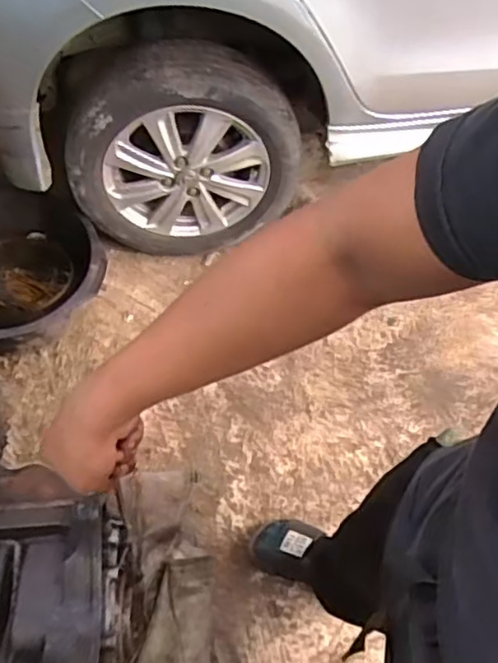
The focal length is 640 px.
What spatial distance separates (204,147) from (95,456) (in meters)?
1.094

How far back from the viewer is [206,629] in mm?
716

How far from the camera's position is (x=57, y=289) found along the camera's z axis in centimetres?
157.0

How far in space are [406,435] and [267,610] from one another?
46.9 centimetres

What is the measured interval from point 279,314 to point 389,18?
1.370 meters

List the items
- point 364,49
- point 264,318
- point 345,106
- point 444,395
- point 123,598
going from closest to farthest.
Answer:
1. point 264,318
2. point 123,598
3. point 364,49
4. point 345,106
5. point 444,395

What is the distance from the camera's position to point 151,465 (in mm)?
1450

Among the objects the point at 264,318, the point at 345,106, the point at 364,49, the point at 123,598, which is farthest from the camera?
the point at 345,106

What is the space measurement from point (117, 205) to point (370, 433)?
0.798 metres

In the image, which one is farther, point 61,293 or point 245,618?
point 61,293

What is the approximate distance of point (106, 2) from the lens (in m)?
1.123

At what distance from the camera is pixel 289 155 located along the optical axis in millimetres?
1438

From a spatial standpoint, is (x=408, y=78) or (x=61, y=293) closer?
(x=408, y=78)

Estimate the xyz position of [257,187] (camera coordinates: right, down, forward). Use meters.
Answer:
(0.020, -0.358, 1.546)

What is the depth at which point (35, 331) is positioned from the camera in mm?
1447

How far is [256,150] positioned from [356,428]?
0.673 metres

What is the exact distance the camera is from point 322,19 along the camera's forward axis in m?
1.170

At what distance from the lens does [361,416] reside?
4.903ft

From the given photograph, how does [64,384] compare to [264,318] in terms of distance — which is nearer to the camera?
[264,318]

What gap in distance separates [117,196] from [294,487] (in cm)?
78.2

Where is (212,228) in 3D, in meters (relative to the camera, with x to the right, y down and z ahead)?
(-0.094, -0.274, 1.641)

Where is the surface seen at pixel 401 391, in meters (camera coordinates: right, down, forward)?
(0.353, 0.130, 1.519)

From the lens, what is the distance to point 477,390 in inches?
59.70
